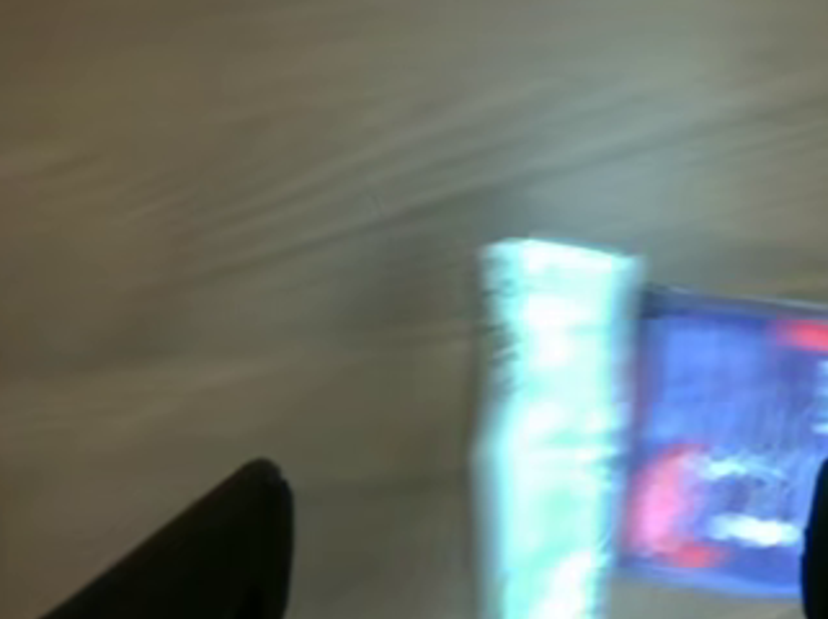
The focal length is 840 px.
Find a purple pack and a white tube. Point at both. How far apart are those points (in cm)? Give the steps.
Purple pack: at (767, 375), depth ≈ 38.3 cm
White tube: at (561, 287), depth ≈ 40.8 cm
Gap in the image plane ≈ 10.1 cm
Depth gap = 40.8 - 38.3 = 2.5 cm
Total distance = √(gap in the image plane² + depth gap²) = √(10.1² + 2.5²) = 10.4 cm
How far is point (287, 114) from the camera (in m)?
0.44
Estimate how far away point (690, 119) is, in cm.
45.2
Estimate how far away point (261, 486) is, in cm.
9.0
